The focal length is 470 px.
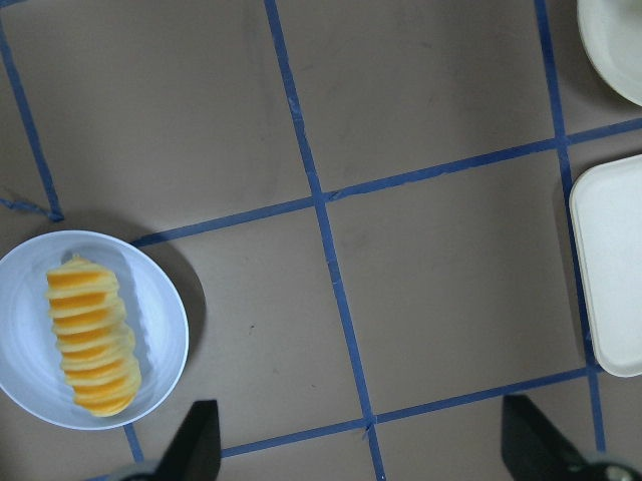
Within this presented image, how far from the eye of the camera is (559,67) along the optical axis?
1.422ft

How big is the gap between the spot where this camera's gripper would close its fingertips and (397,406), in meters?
0.356

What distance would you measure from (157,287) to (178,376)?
0.089 metres

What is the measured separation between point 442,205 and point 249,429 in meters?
0.306

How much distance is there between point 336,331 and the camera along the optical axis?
474 millimetres

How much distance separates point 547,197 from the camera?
17.87 inches

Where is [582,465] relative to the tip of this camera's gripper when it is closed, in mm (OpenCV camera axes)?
(50, -4, -49)

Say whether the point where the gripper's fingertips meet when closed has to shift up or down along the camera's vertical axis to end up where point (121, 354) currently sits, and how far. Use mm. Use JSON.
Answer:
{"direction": "down", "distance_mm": 50}

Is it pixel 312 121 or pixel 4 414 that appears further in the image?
pixel 4 414

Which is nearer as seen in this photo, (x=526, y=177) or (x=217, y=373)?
(x=526, y=177)

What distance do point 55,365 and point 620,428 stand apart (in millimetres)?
598

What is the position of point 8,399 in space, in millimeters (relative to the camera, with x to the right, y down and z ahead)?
(-328, 166, 483)

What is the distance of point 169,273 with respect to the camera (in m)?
0.462

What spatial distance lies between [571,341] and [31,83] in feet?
1.909

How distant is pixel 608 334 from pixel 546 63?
0.278m

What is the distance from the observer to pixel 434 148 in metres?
0.444

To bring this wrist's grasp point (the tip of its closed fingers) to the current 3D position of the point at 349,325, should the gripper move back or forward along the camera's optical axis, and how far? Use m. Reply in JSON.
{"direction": "forward", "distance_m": 0.313}

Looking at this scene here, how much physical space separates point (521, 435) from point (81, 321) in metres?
0.396

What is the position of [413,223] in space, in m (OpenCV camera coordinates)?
(0.089, -0.016, 0.456)

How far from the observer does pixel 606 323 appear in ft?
1.554

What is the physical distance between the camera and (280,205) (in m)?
0.451

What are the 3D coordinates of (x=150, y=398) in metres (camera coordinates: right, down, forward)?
(-0.174, 0.160, 0.471)

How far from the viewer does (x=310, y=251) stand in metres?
0.459

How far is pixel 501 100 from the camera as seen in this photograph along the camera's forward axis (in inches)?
17.23

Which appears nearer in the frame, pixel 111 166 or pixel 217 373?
pixel 111 166
